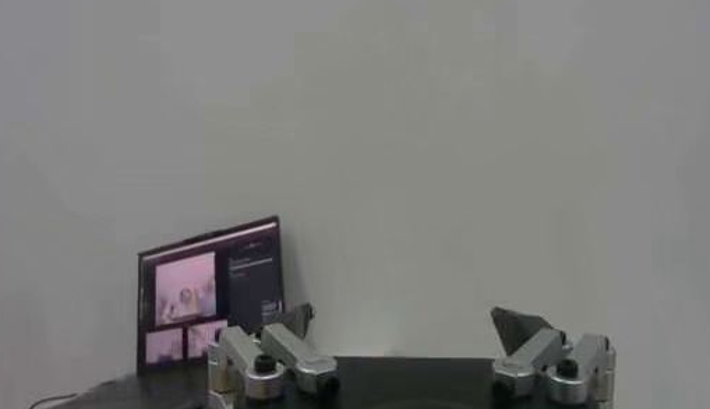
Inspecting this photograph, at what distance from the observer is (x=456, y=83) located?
770mm

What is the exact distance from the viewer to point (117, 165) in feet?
3.734

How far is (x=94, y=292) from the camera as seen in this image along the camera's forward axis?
3.734ft

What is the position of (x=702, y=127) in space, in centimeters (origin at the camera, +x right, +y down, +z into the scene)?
(48.1, -10.6, 59.8)

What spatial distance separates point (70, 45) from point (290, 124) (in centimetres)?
75.5

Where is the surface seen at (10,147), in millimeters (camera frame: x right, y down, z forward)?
(-953, -159, 1328)

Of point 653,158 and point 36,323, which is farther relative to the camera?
point 36,323

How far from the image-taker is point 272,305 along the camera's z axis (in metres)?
0.858

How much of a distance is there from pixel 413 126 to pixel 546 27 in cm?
26.5

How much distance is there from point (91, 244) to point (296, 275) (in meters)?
0.596

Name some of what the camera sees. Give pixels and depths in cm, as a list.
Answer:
- laptop [211,292]: 93.6 cm

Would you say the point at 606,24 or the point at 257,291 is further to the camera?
the point at 257,291

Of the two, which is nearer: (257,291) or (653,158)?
(653,158)

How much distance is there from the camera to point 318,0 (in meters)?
0.920

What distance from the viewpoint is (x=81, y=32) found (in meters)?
1.239

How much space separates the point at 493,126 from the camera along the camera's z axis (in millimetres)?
733

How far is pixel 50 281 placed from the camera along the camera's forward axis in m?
1.214

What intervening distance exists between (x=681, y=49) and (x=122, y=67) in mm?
1175
